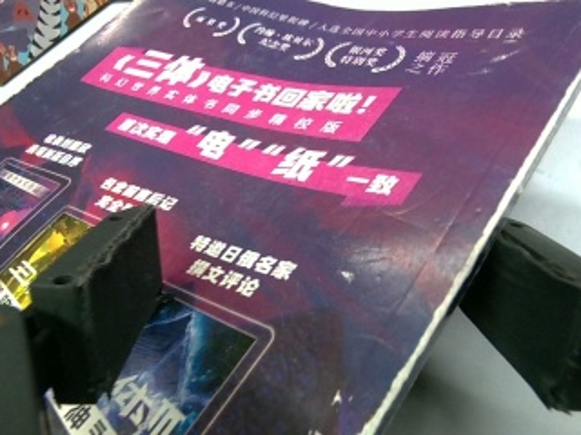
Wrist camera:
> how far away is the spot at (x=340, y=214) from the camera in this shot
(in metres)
Its depth is about 0.093 m.
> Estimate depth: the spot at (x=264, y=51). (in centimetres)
About 15.8 cm from the camera.
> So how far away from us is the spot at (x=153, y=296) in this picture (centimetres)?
It's about 8.5 cm away.
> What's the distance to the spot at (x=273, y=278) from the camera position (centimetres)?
The camera is 8.6 cm from the spot at (x=273, y=278).
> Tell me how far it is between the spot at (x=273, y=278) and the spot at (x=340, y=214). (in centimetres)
2.2 cm
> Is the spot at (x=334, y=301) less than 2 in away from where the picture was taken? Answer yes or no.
no
